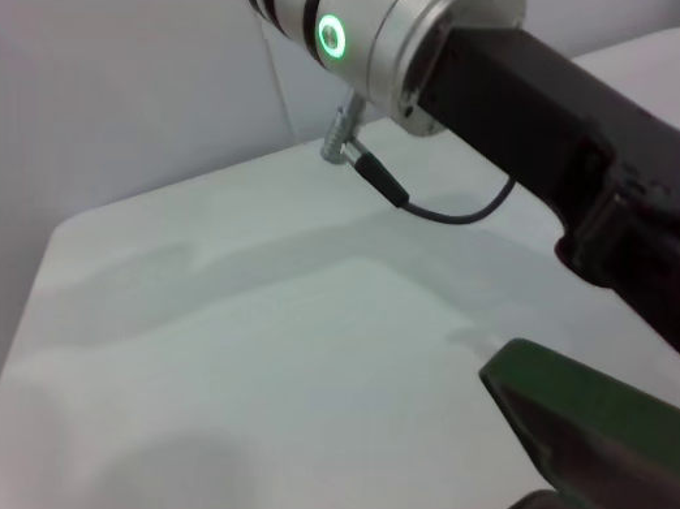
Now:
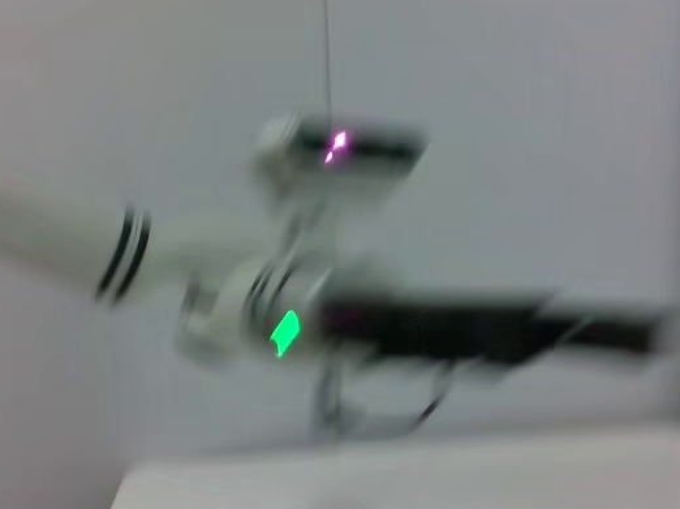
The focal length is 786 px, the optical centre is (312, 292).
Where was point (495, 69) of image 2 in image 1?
out of view
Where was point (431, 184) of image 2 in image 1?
out of view
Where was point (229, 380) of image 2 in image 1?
[140, 101]
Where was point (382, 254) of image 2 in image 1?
out of view
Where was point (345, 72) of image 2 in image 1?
out of view
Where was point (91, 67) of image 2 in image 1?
out of view
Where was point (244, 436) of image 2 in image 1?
[178, 164]
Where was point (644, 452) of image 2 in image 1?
[646, 67]
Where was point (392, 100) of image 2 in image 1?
out of view
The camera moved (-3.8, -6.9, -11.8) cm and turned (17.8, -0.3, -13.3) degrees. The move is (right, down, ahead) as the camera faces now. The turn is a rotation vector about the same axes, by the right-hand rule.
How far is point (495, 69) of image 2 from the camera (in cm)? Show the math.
Match in image 1: out of view, so can't triangulate
Estimated depth ≈ 74.2 cm
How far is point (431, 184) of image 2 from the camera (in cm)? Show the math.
Match in image 1: out of view, so can't triangulate
Estimated depth ≈ 76.3 cm
